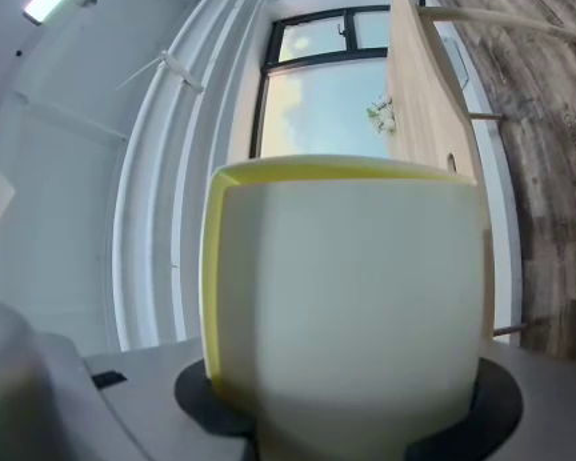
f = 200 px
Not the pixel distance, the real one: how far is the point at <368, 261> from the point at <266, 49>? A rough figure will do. 2.47 m
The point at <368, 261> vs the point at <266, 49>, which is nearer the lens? the point at <368, 261>
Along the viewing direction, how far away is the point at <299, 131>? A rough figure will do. 1.52 m
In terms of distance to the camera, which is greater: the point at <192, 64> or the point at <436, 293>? the point at <192, 64>
